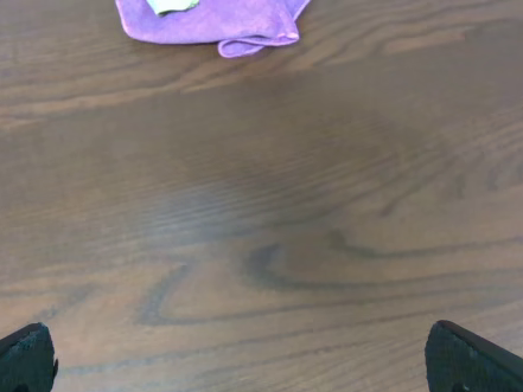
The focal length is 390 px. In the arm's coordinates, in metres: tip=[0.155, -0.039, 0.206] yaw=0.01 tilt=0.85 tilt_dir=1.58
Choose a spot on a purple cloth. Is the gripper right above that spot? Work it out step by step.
Purple cloth: pixel (249, 24)
Spot straight below the gripper: (233, 371)
Error right in the image ≈ 0.013 m
Error up in the image ≈ 0.319 m
Image right, in the arm's axes = (cos(yaw), sin(yaw)) = (cos(0.01), sin(0.01)) = (1.000, 0.010)
Image up, in the arm's axes = (-sin(yaw), cos(yaw)) = (-0.010, 1.000)
Move = error right × image right + error up × image up = 0.013 × (1.000, 0.010) + 0.319 × (-0.010, 1.000) = (0.010, 0.319) m
New position = tip + move = (0.155, -0.039) + (0.010, 0.319) = (0.165, 0.280) m
Distance to move = √(0.010² + 0.319²) = 0.319 m
Lined up (within 0.02 m)? 0.319 ≥ 0.02, so no
